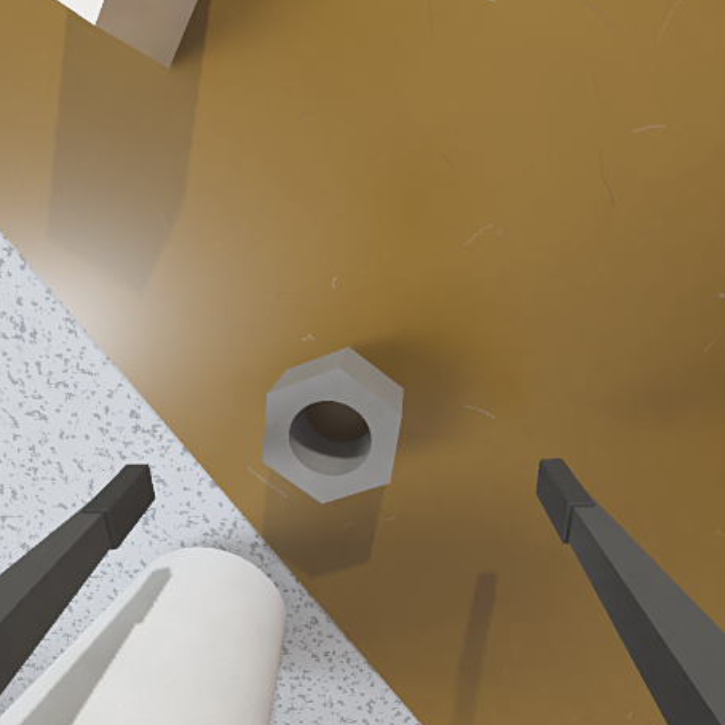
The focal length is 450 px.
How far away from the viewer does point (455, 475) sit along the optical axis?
0.154m

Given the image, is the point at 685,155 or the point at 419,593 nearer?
the point at 685,155

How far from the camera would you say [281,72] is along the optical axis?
12.0 centimetres

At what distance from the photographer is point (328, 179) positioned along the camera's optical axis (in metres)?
0.127

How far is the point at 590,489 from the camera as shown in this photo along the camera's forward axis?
5.90 inches

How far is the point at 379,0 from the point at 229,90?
1.79 inches

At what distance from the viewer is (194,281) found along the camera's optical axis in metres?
0.142

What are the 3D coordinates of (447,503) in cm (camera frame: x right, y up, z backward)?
(3.0, -4.9, -15.7)

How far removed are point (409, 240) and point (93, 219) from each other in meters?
0.095

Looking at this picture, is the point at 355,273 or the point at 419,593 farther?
the point at 419,593

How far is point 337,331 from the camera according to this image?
0.142 meters

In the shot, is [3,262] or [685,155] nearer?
[685,155]

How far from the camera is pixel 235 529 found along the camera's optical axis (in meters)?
0.172

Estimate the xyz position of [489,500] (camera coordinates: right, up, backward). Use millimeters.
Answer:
(44, -48, -155)

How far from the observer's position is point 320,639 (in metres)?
0.186

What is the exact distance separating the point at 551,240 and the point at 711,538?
0.119 metres
